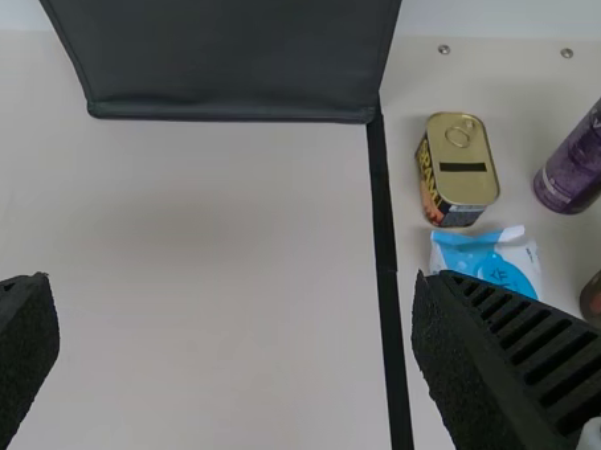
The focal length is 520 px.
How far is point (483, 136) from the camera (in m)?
0.481
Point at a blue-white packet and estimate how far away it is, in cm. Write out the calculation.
Location: (502, 257)
Opposite edges: (430, 262), (538, 262)
Size in the image = 538 − 430 = 108 px
Real size ≈ 8.4 cm
Depth = focal length × real size / size in the image = 520 × 8.4 / 108 = 40.4 cm
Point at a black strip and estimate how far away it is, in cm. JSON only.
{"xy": [387, 254], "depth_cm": 48.1}
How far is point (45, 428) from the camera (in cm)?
41.2
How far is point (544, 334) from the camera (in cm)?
8.5
